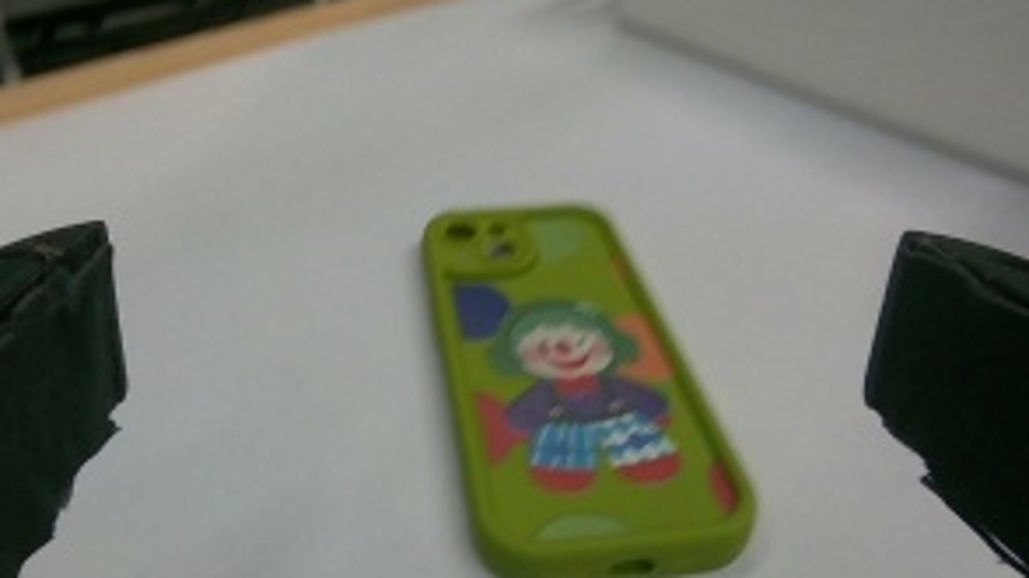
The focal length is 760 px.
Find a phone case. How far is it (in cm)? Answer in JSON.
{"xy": [607, 481], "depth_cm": 20.5}
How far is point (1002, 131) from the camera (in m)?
0.335
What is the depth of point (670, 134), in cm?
37.8
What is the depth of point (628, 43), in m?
0.470
